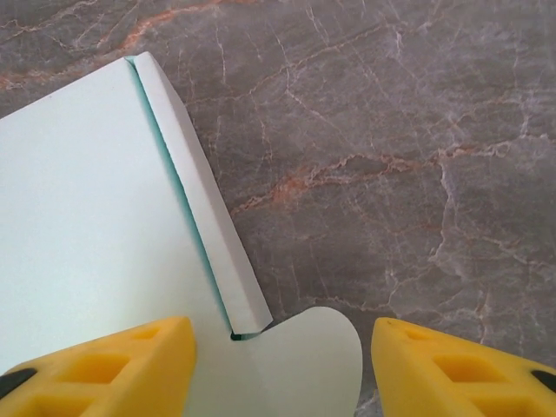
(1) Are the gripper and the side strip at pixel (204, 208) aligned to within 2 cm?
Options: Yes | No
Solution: No
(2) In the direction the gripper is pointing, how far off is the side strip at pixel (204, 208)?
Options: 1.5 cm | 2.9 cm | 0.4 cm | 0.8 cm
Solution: 2.9 cm
